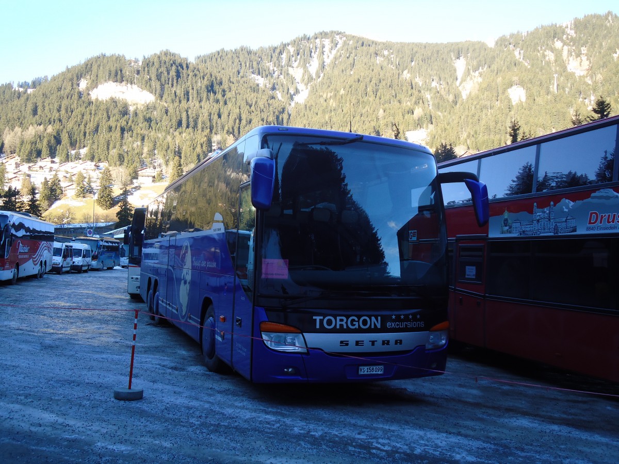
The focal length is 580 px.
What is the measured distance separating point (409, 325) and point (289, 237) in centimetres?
174

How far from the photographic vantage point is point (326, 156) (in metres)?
6.88

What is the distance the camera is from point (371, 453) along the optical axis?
5.05 m

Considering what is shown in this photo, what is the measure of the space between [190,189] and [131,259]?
11.0 m

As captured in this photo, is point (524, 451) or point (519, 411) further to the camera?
point (519, 411)

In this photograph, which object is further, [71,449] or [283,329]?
[283,329]

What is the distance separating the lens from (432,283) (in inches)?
275

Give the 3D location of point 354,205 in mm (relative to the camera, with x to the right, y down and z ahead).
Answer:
(515, -301, 6754)

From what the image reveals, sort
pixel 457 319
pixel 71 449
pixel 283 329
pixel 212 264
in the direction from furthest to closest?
pixel 457 319 > pixel 212 264 > pixel 283 329 > pixel 71 449

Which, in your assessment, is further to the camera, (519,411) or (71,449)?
(519,411)

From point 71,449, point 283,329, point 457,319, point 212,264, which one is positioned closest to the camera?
point 71,449

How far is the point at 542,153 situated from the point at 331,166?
14.0 feet

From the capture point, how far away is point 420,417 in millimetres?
6434

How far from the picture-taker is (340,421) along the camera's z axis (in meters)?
6.13

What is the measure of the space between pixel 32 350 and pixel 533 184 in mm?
8657

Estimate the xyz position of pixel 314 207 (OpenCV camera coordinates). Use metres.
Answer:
(0.06, -0.28, 6.61)

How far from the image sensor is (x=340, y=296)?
21.1 ft

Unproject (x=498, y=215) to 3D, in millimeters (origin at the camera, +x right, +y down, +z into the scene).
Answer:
(3242, -287, 10031)

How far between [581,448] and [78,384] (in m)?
5.71

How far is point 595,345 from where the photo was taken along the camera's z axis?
306 inches

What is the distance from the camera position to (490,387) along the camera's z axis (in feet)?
27.9

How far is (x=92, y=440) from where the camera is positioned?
16.6 ft

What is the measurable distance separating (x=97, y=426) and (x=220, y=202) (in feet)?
12.4
